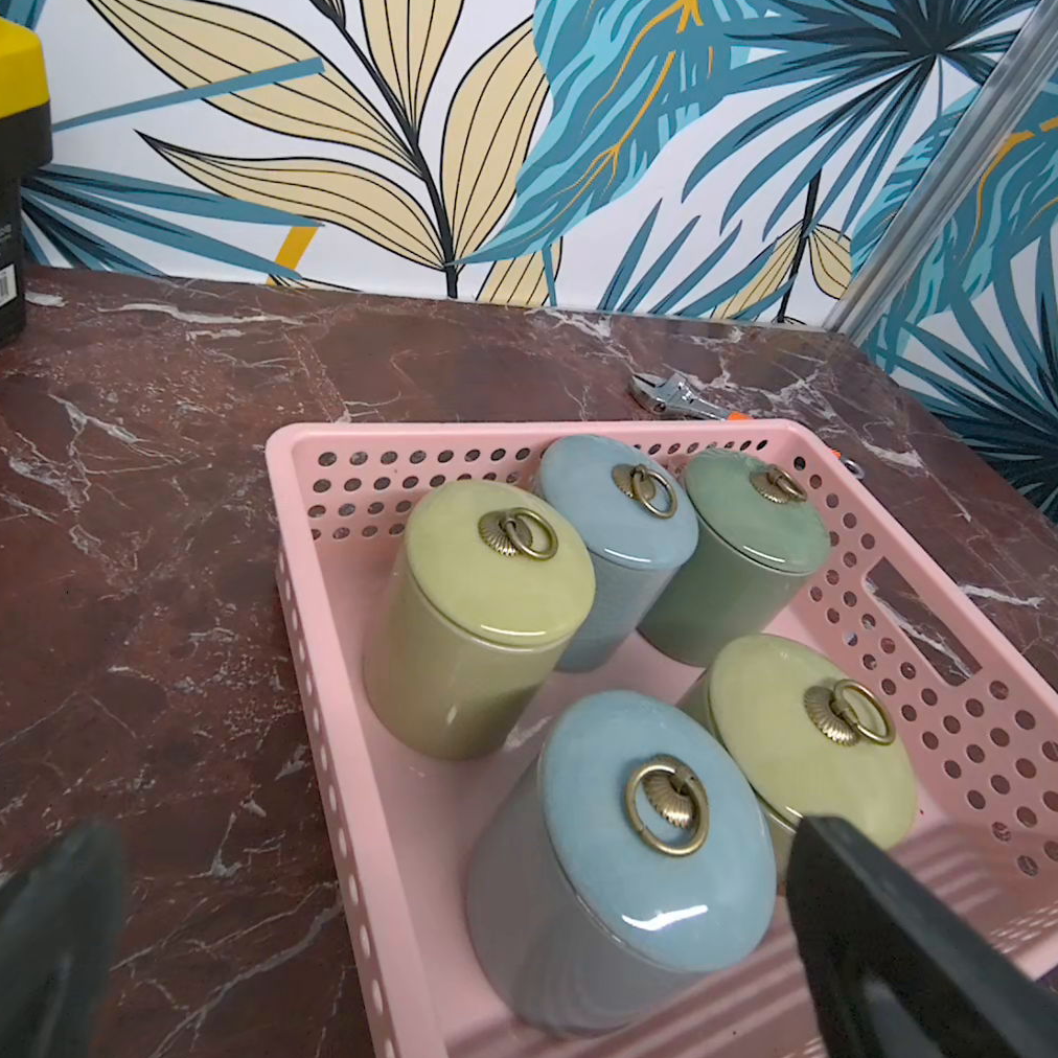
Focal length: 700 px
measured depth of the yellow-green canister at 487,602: 25.7 cm
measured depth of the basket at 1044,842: 32.6 cm
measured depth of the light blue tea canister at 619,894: 19.7 cm
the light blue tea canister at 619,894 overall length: 11.0 cm
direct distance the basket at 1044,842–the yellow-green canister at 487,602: 29.6 cm
